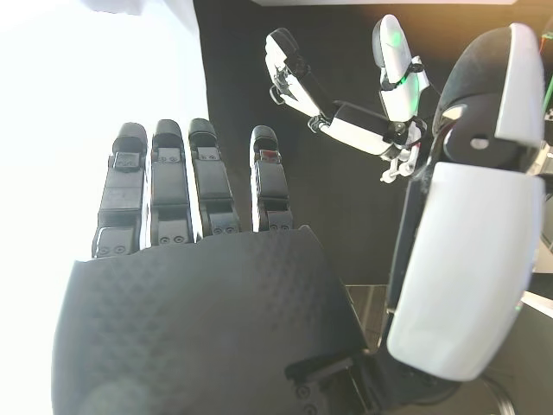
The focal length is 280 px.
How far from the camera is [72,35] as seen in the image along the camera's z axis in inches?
14.73
